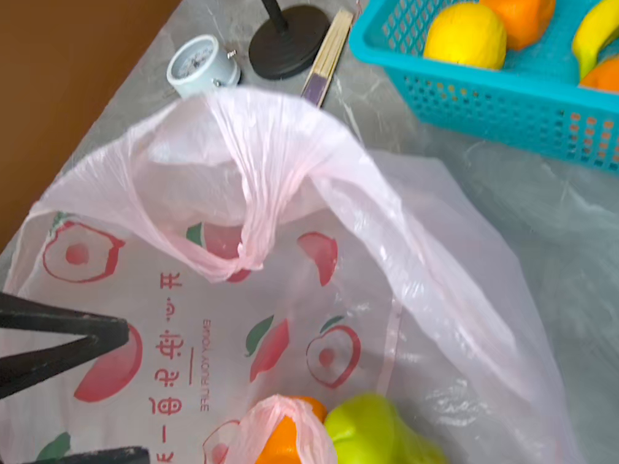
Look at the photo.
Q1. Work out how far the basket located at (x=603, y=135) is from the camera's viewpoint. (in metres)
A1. approximately 0.275 metres

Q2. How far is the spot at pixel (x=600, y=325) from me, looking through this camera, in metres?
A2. approximately 0.273 metres

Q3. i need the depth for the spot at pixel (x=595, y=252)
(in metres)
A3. approximately 0.298 metres

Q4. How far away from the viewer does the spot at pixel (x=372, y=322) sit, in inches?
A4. approximately 13.5 inches

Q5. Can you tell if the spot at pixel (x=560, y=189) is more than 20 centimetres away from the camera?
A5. yes

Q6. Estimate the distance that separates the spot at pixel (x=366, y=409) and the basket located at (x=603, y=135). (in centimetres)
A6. approximately 24.2 centimetres

